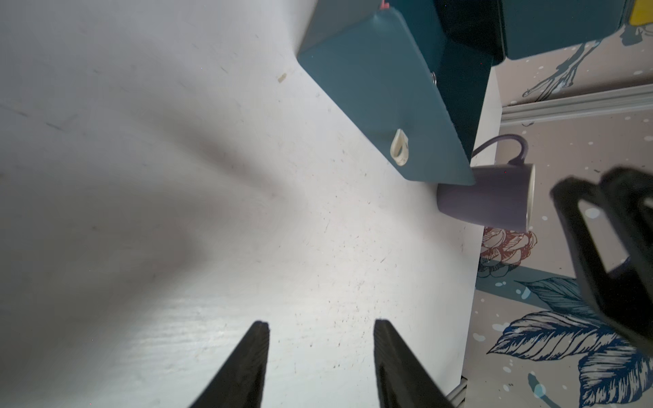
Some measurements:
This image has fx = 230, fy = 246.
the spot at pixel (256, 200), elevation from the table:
0.00 metres
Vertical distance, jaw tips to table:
0.06 metres
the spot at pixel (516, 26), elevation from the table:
0.09 metres
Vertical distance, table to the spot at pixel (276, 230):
0.00 metres
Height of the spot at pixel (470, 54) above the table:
0.04 metres
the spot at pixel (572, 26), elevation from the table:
0.12 metres
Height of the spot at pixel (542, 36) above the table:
0.11 metres
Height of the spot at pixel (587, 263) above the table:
0.14 metres
